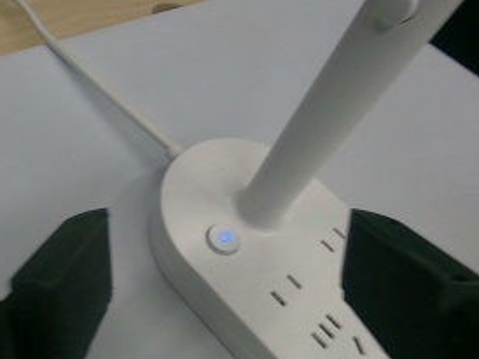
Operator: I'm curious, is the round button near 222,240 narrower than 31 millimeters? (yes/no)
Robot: Yes.
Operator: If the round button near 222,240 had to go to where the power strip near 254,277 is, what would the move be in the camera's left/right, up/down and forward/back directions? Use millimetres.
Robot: Right by 14 millimeters; down by 16 millimeters; back by 3 millimeters.
